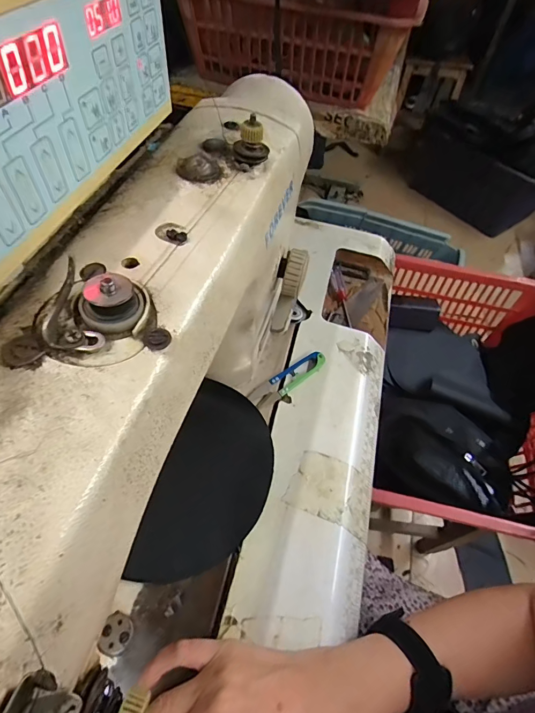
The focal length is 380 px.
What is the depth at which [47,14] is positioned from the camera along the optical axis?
0.15 metres

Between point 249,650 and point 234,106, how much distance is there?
0.42 meters

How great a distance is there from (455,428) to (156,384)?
24.91 inches

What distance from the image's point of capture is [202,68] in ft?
2.63

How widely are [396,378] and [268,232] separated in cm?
51.0

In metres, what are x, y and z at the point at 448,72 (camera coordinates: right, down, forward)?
(0.785, -1.230, 1.650)

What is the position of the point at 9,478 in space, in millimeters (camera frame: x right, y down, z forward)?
(-86, 41, 127)

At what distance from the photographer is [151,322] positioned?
0.577 feet

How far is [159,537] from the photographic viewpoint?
0.34m

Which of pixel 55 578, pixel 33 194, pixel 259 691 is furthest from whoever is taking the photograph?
pixel 259 691

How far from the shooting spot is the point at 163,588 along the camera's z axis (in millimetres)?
302

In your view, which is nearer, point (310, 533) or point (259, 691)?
point (259, 691)

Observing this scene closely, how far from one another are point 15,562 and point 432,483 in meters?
0.62

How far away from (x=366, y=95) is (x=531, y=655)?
89.0cm

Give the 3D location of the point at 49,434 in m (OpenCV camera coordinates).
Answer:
(-0.079, 0.028, 0.137)

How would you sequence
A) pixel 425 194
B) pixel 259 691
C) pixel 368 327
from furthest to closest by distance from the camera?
pixel 425 194, pixel 368 327, pixel 259 691

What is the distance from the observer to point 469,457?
2.046ft

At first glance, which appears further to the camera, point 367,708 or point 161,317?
point 367,708

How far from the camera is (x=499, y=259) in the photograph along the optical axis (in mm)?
1597

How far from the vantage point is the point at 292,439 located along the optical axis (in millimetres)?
386

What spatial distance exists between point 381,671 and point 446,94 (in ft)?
7.49

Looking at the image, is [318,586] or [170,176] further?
[318,586]

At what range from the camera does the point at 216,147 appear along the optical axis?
0.27 meters
